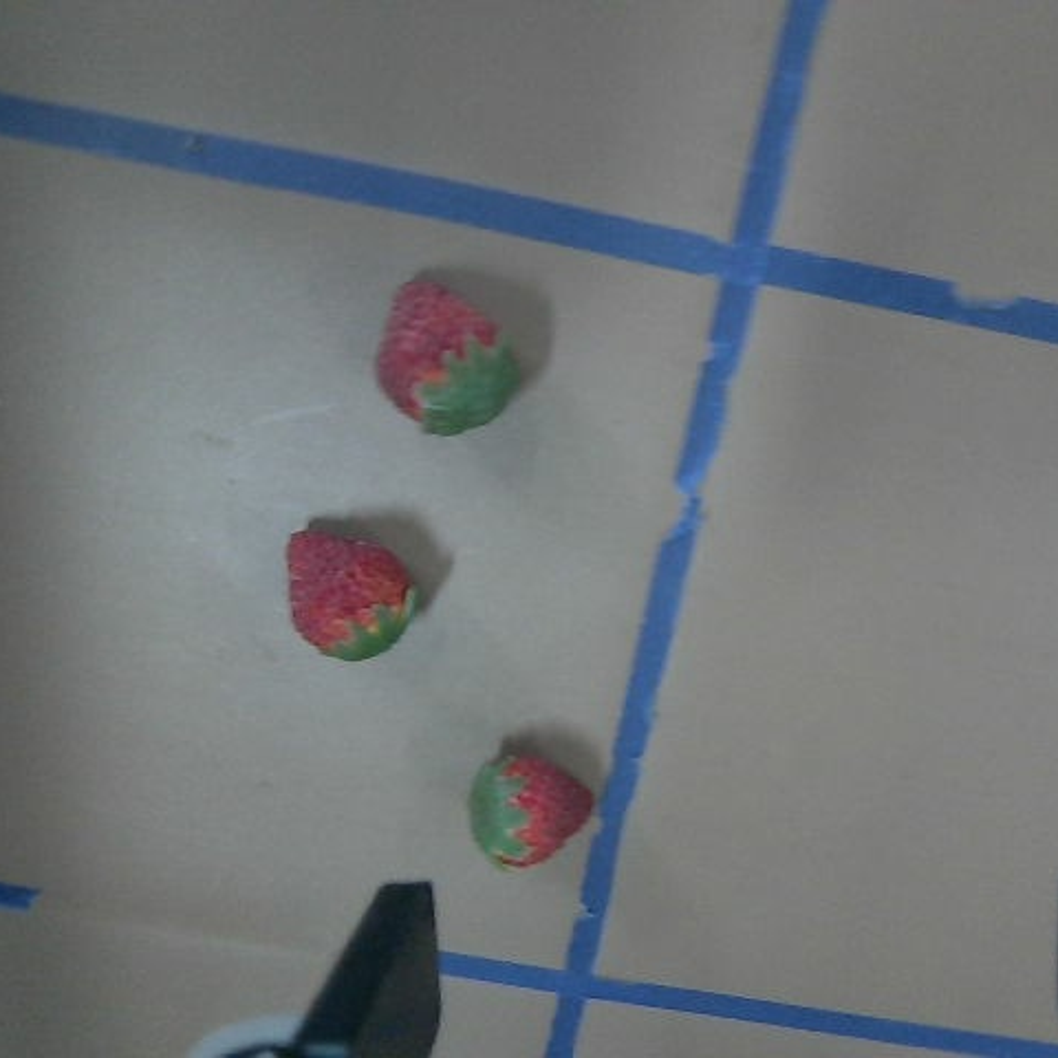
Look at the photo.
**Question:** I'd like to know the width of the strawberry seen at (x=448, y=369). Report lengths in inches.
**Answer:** 1.3

